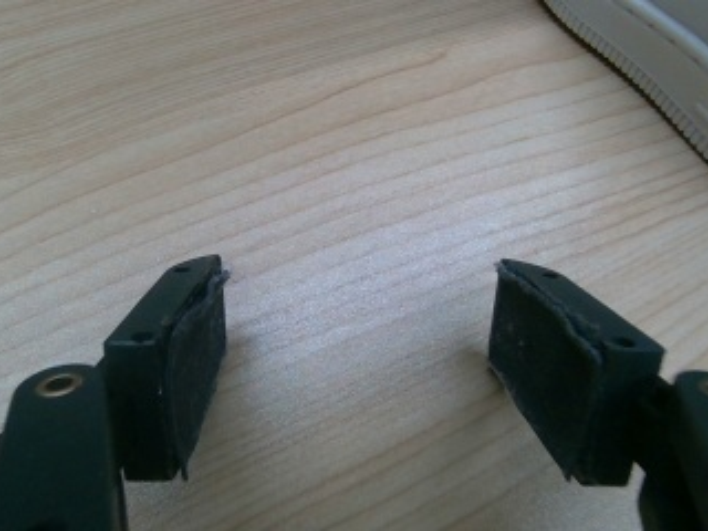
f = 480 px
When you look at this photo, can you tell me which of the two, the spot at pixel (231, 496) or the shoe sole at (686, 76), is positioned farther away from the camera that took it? Farther: the shoe sole at (686, 76)
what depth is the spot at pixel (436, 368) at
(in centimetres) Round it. That's 11 centimetres.
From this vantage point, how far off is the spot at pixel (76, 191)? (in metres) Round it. About 0.12 metres from the camera.
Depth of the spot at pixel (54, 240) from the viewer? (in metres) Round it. Around 0.12 metres.
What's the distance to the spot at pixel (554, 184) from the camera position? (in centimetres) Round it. 14 centimetres from the camera.
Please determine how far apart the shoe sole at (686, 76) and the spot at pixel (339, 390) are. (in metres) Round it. They're about 0.13 metres apart.
